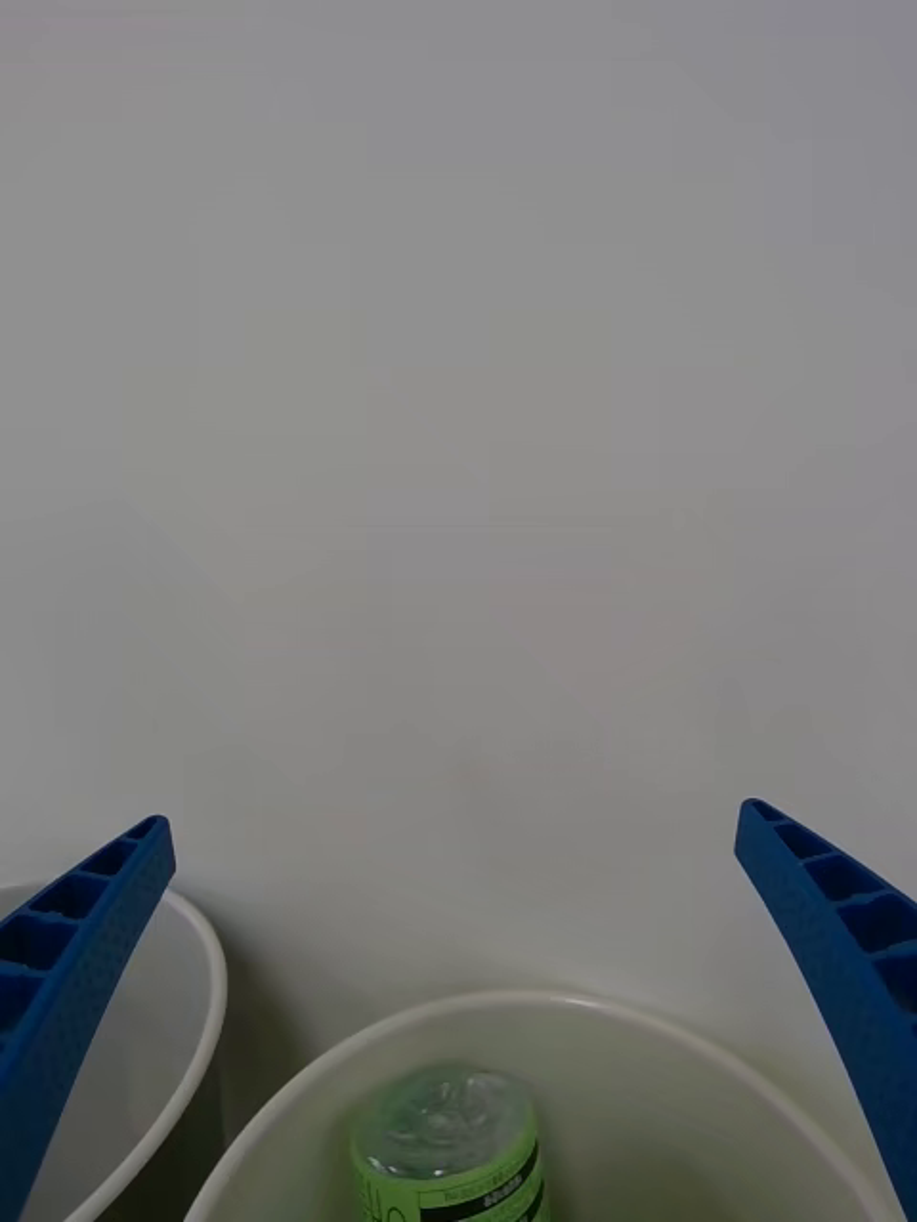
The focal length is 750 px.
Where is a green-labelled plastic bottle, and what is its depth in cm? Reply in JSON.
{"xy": [449, 1146], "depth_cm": 25.5}
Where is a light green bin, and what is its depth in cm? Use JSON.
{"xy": [518, 1022], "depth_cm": 28.6}
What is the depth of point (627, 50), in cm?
21.1
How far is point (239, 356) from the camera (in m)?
0.283
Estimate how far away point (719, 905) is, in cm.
24.6
